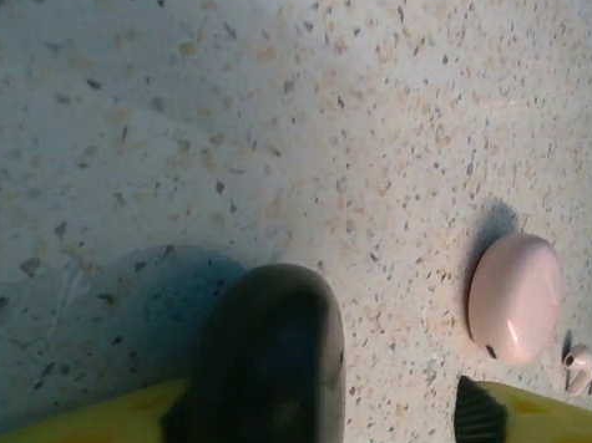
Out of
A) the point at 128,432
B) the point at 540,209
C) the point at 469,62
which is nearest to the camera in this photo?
the point at 128,432

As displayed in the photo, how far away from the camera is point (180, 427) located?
85 millimetres

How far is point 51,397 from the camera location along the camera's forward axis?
0.08 meters

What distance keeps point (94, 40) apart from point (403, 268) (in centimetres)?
10.1

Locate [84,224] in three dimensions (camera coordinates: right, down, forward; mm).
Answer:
(-35, 1, 82)

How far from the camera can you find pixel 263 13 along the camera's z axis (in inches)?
4.07

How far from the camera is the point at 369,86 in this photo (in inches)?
5.03

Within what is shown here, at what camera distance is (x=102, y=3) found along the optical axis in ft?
0.27

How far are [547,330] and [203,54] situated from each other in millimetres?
161

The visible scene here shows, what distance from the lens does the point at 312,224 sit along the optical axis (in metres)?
0.12

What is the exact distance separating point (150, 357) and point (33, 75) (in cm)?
5.2

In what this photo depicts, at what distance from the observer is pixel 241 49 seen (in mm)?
100

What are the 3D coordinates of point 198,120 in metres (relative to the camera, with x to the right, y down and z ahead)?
(-0.019, -0.020, 0.095)

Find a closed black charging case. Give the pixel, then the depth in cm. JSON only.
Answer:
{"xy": [267, 395], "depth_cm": 7.2}

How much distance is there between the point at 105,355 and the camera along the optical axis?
0.284 ft

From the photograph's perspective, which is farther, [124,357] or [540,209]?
[540,209]

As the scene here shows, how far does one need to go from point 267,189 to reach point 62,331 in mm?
49

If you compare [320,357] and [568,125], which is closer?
[320,357]
